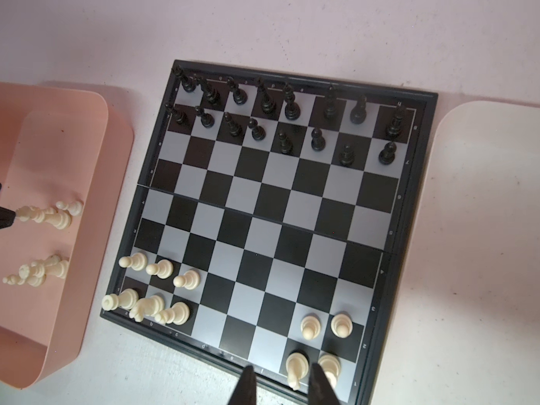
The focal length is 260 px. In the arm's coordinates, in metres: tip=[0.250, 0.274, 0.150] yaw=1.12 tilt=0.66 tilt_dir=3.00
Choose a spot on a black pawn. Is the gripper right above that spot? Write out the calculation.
Black pawn: pixel (317, 136)
Going straight down, the gripper lands at: (309, 322)
Gap right in the image ≈ 0.010 m
Gap up in the image ≈ 0.136 m
Image right, in the arm's axes = (cos(yaw), sin(yaw)) = (cos(1.12), sin(1.12)) = (0.436, 0.900)
Image up, in the arm's axes = (-sin(yaw), cos(yaw)) = (-0.900, 0.436)
Move = gap right × image right + gap up × image up = 0.010 × (0.436, 0.900) + 0.136 × (-0.900, 0.436) = (-0.118, 0.068) m
New position = tip + move = (0.250, 0.274) + (-0.118, 0.068) = (0.132, 0.342) m
Length of the move = √((-0.118)² + 0.068²) = 0.136 m
Lined up (within 0.02 m)? 0.136 ≥ 0.02, so no
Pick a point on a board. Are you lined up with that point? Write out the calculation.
Board: pixel (291, 229)
Going straight down, the gripper lands at: (309, 322)
Gap right in the image ≈ -0.015 m
Gap up in the image ≈ 0.070 m
Image right, in the arm's axes = (cos(yaw), sin(yaw)) = (cos(1.12), sin(1.12)) = (0.436, 0.900)
Image up, in the arm's axes = (-sin(yaw), cos(yaw)) = (-0.900, 0.436)
Move = gap right × image right + gap up × image up = -0.015 × (0.436, 0.900) + 0.070 × (-0.900, 0.436) = (-0.070, 0.017) m
New position = tip + move = (0.250, 0.274) + (-0.070, 0.017) = (0.180, 0.291) m
Length of the move = √((-0.070)² + 0.017²) = 0.072 m
Lined up (within 0.02 m)? 0.072 ≥ 0.02, so no
